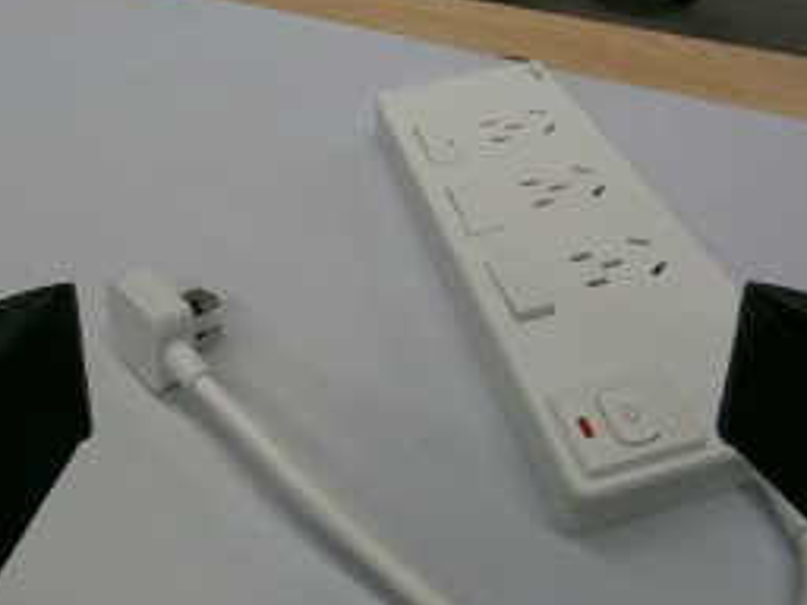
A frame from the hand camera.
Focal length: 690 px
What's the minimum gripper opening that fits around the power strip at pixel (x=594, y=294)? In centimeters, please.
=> Close to 8.8 cm.
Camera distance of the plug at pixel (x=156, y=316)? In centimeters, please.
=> 23.2 cm or so.
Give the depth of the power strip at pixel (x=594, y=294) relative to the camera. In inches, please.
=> Close to 9.3 in.
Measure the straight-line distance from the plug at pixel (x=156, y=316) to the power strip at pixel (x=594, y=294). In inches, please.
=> roughly 5.9 in
